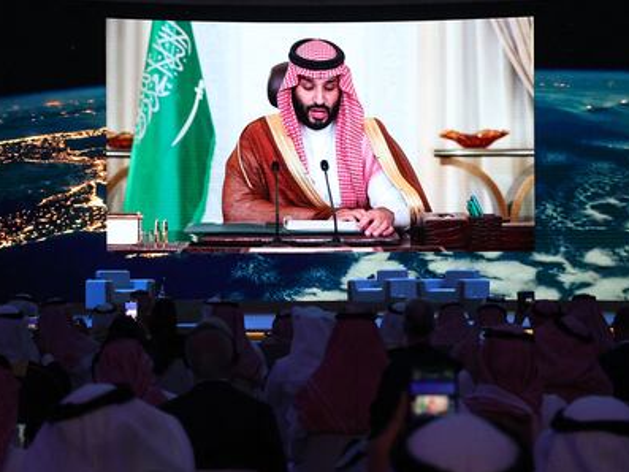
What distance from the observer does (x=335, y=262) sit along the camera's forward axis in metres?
16.1

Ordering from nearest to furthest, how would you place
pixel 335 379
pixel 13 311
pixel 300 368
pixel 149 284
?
1. pixel 335 379
2. pixel 300 368
3. pixel 13 311
4. pixel 149 284

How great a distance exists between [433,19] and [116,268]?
4859 millimetres

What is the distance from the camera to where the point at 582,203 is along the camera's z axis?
16.2 metres

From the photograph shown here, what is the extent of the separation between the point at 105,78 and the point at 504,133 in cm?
494

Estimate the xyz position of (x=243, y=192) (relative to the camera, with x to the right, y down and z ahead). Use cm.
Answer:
(-83, -51, 1524)

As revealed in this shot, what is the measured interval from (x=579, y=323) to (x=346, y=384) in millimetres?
1133

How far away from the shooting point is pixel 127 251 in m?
15.2

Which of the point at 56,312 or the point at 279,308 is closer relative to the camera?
the point at 56,312

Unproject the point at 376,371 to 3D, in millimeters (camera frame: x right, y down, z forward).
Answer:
(255, 559, 5402)

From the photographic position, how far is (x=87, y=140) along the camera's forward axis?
16.3m

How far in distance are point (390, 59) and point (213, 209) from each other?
2.74m

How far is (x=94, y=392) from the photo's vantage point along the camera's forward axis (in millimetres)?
2619

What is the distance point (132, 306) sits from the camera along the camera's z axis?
568 inches

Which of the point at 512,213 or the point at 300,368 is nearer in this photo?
the point at 300,368

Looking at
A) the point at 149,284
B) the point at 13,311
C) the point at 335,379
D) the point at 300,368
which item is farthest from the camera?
the point at 149,284

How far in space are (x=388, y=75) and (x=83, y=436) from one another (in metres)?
13.1

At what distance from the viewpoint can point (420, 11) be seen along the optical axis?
16.2m

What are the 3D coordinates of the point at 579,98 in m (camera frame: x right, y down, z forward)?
(3.32, -1.72, 16.46)

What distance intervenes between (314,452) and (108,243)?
10.3 m

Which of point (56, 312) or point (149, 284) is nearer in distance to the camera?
point (56, 312)

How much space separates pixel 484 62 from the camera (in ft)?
50.5

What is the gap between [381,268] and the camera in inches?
640
